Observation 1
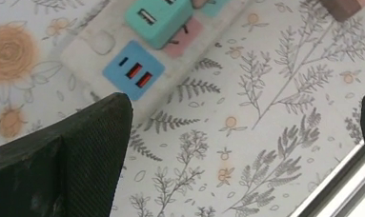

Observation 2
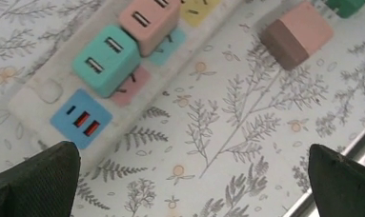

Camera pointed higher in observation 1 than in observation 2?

no

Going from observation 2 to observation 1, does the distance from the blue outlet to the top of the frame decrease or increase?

decrease

